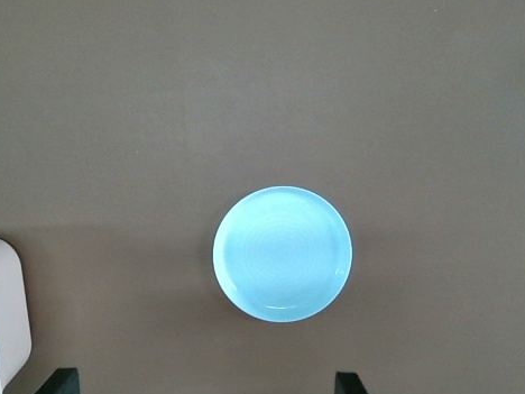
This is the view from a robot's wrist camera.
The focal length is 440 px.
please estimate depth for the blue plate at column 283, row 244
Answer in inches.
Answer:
23.1
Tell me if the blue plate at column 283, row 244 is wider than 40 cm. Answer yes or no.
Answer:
no
